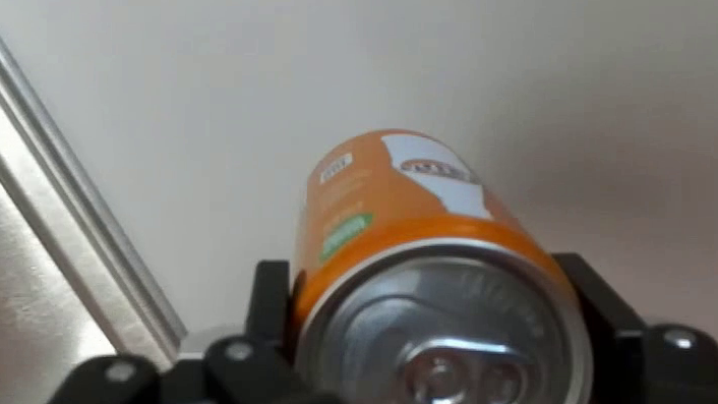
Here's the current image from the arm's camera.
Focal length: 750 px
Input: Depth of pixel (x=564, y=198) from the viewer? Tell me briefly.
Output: From the viewpoint of this photo, pixel (x=564, y=198) is 323 millimeters away.
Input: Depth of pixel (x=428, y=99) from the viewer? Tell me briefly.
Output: From the viewpoint of this photo, pixel (x=428, y=99) is 301 millimeters away.
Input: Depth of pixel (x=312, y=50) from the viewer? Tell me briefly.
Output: From the viewpoint of this photo, pixel (x=312, y=50) is 290 millimeters away.
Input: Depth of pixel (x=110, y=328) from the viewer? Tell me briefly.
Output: From the viewpoint of this photo, pixel (x=110, y=328) is 321 millimeters away.
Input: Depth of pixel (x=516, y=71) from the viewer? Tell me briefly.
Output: From the viewpoint of this photo, pixel (x=516, y=71) is 301 millimeters away.
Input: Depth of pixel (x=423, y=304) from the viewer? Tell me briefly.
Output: From the viewpoint of this photo, pixel (x=423, y=304) is 135 millimeters away.
